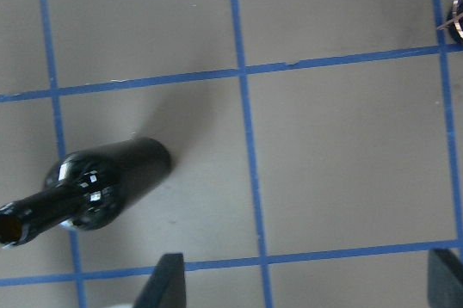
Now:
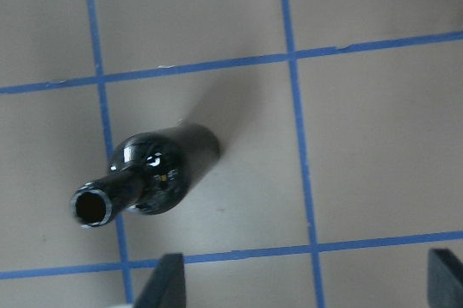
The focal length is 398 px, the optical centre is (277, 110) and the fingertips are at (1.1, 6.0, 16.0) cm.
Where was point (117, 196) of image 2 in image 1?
[39, 216]
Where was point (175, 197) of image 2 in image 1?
[112, 212]
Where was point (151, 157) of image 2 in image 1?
[86, 174]
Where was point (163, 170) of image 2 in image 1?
[97, 187]
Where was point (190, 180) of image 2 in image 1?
[127, 196]
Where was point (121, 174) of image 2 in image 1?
[49, 192]
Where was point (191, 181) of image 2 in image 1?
[128, 197]
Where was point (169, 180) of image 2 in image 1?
[103, 196]
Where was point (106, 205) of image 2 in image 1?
[22, 225]
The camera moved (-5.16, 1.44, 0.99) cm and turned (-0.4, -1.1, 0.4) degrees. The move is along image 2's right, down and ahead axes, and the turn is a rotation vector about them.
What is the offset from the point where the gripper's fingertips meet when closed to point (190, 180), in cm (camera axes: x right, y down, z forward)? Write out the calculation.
Same point in image 1: (127, 196)
Lens distortion: small
With the camera's turn undone = (127, 196) rotated by (0.4, 1.1, -0.4) degrees = (136, 194)
Disparity in x = 136 - 190 = -54 px
Pixels from centre = 136 - 277 = -141 px
Depth = (focal length × move right - pixels from centre × move ahead) / disparity = (398 × (-5.16) - (-141) × 0.99) / (-54) = (-2053.68 - (-139.59)) / (-54) = -1914.09 / (-54) = 35.4 cm
Right of the camera = (x - centre x) × depth / focal length = (190 - 277) × 35.4 / 398 = -7.7 cm
Down from the camera = (y - centre y) × depth / focal length = (180 - 110) × 35.4 / 398 = 6.2 cm
From the fingertips = (right, down, depth) - fingertips = (-7.7, 6.2, 35.4) - (1.1, 6.0, 16.0) = (-8.8, 0.2, 19.4) cm
Is that point where the fingertips would close? no
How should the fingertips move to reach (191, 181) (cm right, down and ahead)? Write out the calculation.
Same point in image 1: (128, 197)
Lens distortion: small
With the camera's turn undone = (128, 197) rotated by (0.4, 1.1, -0.4) degrees = (137, 195)
Disparity in x = 137 - 191 = -54 px
Pixels from centre = 137 - 277 = -140 px
Depth = (focal length × move right - pixels from centre × move ahead) / disparity = (398 × (-5.16) - (-140) × 0.99) / (-54) = (-2053.68 - (-138.6)) / (-54) = -1915.08 / (-54) = 35.5 cm
Right of the camera = (x - centre x) × depth / focal length = (191 - 277) × 35.5 / 398 = -7.7 cm
Down from the camera = (y - centre y) × depth / focal length = (181 - 110) × 35.5 / 398 = 6.3 cm
From the fingertips = (right, down, depth) - fingertips = (-7.7, 6.3, 35.5) - (1.1, 6.0, 16.0) = (-8.8, 0.3, 19.5) cm
Is that point where the fingertips would close? no
